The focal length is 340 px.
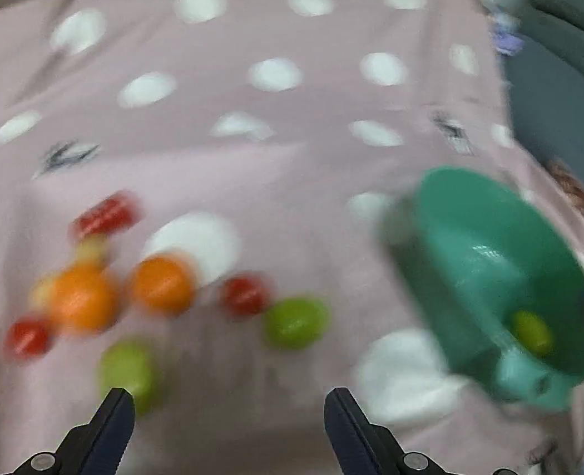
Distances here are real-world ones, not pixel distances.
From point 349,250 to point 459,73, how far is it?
0.53 m

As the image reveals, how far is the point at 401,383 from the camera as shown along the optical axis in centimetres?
18.4

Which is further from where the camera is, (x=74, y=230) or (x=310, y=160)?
(x=310, y=160)

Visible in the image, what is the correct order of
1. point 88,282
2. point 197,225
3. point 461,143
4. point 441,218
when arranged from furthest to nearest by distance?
point 461,143 > point 441,218 > point 197,225 > point 88,282

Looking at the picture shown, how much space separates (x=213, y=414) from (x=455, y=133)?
57.4 cm

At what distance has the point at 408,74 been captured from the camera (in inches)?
21.59

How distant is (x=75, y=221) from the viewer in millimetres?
228

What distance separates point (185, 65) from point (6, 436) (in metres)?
0.51

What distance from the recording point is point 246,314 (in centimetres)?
21.1

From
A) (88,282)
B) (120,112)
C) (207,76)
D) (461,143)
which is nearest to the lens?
(88,282)

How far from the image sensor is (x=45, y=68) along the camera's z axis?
14.67 inches

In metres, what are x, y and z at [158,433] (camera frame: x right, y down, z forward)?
(-0.072, 0.107, 0.156)

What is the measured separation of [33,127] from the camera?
35.3 centimetres

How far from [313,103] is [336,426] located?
0.47 metres

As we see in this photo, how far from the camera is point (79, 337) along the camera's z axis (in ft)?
0.60

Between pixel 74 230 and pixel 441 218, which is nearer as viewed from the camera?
pixel 74 230

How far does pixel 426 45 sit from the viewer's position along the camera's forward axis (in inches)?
21.20

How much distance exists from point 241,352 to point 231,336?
1.3 cm

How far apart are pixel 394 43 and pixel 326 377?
1.957ft

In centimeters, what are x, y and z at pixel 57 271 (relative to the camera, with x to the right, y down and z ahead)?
(-17.3, 1.9, 21.2)

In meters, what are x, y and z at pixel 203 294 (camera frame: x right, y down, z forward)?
(-0.061, 0.039, 0.229)

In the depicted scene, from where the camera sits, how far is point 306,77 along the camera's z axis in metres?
0.52

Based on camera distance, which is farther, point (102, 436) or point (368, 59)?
point (368, 59)
